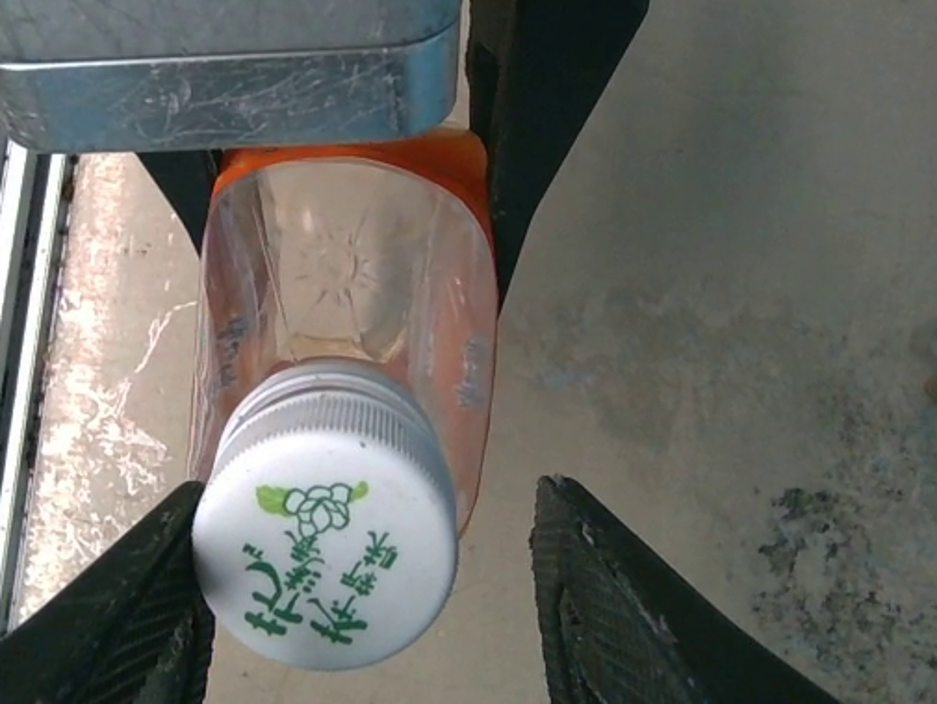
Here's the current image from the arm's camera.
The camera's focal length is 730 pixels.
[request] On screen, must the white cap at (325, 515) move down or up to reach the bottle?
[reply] up
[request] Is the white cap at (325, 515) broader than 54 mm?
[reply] No.
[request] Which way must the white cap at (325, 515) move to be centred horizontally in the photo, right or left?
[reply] right
